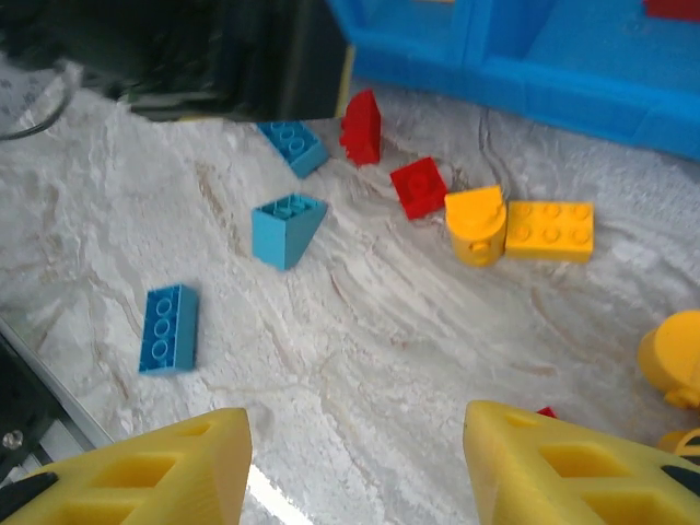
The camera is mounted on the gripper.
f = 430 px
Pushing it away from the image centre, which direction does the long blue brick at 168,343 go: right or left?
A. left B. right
A

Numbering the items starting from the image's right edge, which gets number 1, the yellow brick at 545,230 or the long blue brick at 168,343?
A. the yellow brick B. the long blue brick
A

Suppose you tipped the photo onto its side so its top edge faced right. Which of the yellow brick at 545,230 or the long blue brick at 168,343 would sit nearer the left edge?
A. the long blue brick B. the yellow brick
A

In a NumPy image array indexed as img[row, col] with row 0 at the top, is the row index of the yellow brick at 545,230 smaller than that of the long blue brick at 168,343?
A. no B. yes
B

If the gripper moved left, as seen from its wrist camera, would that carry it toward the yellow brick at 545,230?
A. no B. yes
A

